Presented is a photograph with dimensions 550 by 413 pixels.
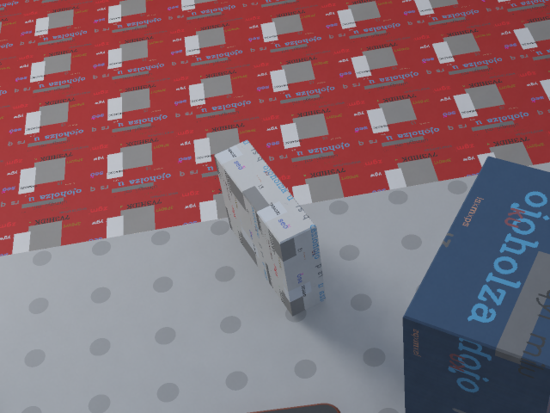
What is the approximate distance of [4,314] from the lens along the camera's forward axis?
2.003ft

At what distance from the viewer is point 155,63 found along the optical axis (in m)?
2.272

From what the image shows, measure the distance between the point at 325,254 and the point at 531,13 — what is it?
1796mm

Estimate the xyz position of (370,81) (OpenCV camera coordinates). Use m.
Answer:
(0.223, -0.291, 2.128)

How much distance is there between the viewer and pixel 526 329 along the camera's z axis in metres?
0.355

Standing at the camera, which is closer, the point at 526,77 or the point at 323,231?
the point at 323,231

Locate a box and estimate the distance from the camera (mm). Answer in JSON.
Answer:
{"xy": [271, 227], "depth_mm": 538}

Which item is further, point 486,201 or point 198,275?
point 198,275

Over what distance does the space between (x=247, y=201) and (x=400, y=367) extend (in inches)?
5.35

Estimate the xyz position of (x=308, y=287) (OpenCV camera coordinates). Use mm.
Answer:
(21, 51, 570)

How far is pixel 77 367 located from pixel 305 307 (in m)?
0.148

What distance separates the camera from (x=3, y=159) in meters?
2.091

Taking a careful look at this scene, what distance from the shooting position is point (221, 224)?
2.111 ft

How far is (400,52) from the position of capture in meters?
2.189

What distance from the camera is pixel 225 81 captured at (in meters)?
2.191

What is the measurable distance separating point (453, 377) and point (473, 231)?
0.062 m

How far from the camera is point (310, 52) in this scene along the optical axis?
2.228 metres

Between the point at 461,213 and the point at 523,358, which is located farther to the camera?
the point at 461,213
